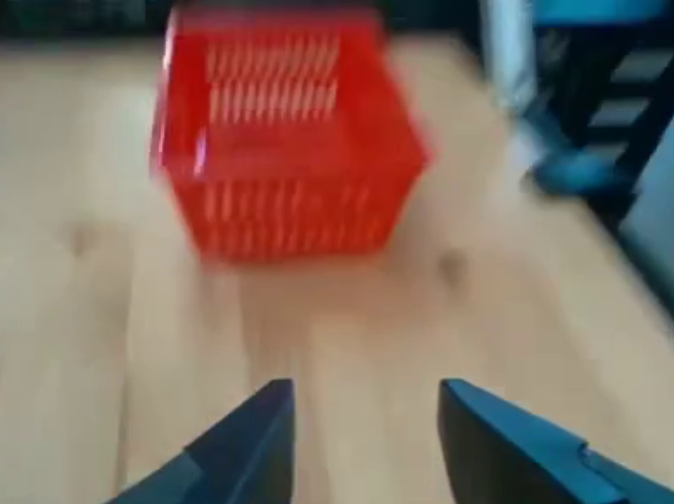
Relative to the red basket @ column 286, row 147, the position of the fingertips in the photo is lower.
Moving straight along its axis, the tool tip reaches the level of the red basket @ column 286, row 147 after 0.24 m.
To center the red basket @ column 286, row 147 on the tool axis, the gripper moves 0.03 m to the left and 0.04 m up.
